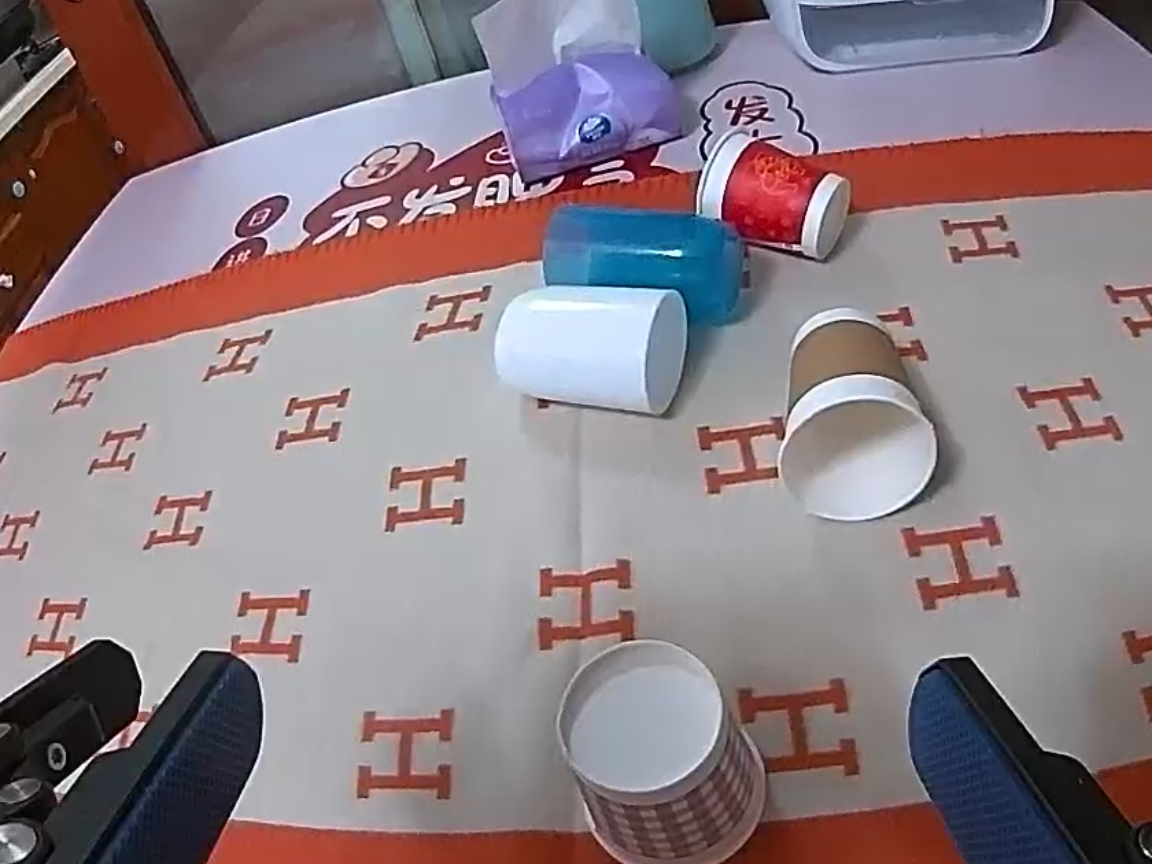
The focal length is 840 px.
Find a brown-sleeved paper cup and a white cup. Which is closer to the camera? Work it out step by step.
Brown-sleeved paper cup: pixel (852, 416), depth ≈ 37.8 cm
White cup: pixel (589, 349), depth ≈ 46.4 cm
Compare the depths: 37.8 < 46.4
Closer to the camera: brown-sleeved paper cup
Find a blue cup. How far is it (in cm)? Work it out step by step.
Position in the image: (645, 264)
Endpoints: (544, 232), (747, 282)
Size in pixels = √((747 − 544)² + (282 − 232)²) = 209 px
Real size ≈ 12.6 cm
Distance from the camera = focal length × real size ÷ size in pixels = 840 × 12.6 ÷ 209 = 50.6 cm
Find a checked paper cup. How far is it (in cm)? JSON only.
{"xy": [667, 768], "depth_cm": 26.3}
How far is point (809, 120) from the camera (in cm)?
66.5
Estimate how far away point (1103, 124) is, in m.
0.593
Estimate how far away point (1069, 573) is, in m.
0.363
